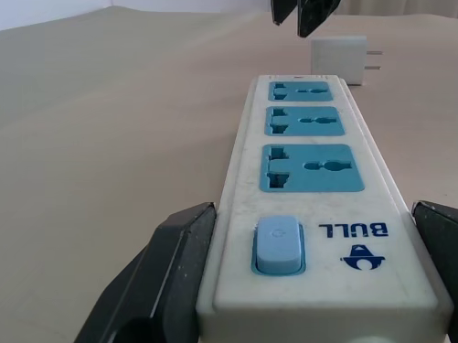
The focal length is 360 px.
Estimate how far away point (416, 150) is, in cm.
20.0
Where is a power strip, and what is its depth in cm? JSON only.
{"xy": [322, 284], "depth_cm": 8.0}
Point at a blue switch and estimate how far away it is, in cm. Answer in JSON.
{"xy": [280, 232], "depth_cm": 8.9}
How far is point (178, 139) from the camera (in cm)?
21.5
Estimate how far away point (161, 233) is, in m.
0.077
